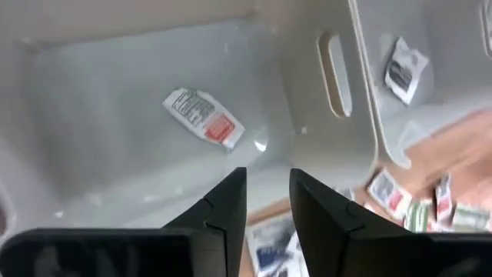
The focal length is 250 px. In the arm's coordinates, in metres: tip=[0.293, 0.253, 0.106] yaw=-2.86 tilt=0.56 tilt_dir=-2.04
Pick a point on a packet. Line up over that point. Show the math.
Packet: pixel (190, 104)
Spot straight below the gripper: (213, 170)
Gap right in the picture ≈ -0.020 m
Gap up in the picture ≈ 0.050 m
Picture right, in the arm's axes = (cos(yaw), sin(yaw)) = (cos(-2.86), sin(-2.86)) = (-0.961, -0.278)
Picture up, in the arm's axes = (-sin(yaw), cos(yaw)) = (0.278, -0.961)
Move = gap right · picture right + gap up · picture up = -0.020 · (-0.961, -0.278) + 0.050 · (0.278, -0.961) = (0.033, -0.042) m
New position = tip + move = (0.293, 0.253) + (0.033, -0.042) = (0.326, 0.211) m
Distance to move = √(0.033² + (-0.042)²) = 0.053 m
Already lined up (within 0.02 m)? 0.053 ≥ 0.02, so no
